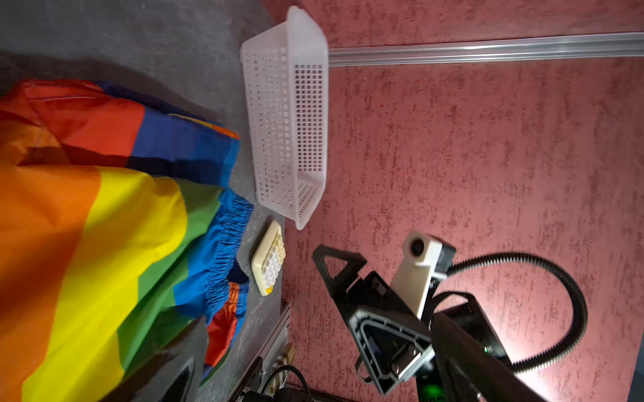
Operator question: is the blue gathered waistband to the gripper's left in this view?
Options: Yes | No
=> Yes
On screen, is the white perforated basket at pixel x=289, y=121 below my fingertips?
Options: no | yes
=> no
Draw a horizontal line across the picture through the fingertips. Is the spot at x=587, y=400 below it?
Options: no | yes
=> yes
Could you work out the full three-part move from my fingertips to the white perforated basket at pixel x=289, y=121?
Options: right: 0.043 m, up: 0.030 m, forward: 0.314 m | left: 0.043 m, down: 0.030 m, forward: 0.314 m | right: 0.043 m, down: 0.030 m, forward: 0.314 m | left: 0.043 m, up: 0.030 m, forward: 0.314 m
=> left: 0.043 m, up: 0.030 m, forward: 0.314 m
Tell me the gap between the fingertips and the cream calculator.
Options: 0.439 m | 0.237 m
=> 0.439 m
